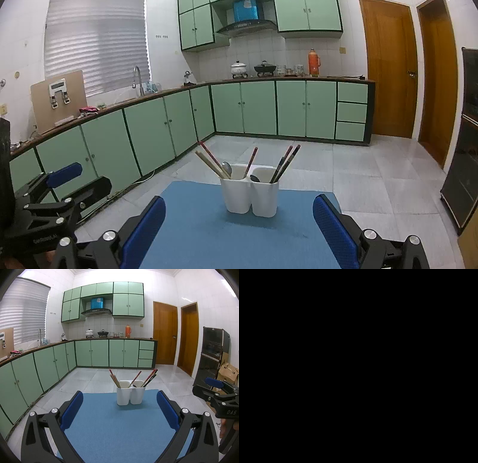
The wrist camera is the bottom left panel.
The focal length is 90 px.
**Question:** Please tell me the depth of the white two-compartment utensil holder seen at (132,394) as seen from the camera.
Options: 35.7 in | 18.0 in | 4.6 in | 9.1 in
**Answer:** 18.0 in

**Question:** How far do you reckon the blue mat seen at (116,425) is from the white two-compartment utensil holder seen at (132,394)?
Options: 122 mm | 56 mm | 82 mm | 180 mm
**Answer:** 180 mm

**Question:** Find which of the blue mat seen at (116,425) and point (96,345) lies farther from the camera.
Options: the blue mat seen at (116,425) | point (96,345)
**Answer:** point (96,345)

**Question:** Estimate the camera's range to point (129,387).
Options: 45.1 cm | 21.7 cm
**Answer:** 45.1 cm

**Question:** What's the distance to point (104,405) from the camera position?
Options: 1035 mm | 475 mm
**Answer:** 475 mm

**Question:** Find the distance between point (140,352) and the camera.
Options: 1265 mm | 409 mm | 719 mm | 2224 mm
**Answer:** 2224 mm

